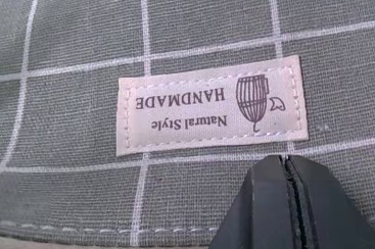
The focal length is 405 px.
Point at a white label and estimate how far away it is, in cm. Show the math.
Position in the image: (213, 116)
Edge pixels: (116, 113), (303, 97)
Size in the image = sqrt((303 - 116)^2 + (113 - 97)^2) = 188 px
Physical size ≈ 5.3 cm
Depth = focal length * physical size / size in the image = 405 * 5.3 / 188 = 11.4 cm
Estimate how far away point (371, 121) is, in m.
0.098
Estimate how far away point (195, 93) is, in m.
0.112
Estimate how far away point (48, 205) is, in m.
0.105
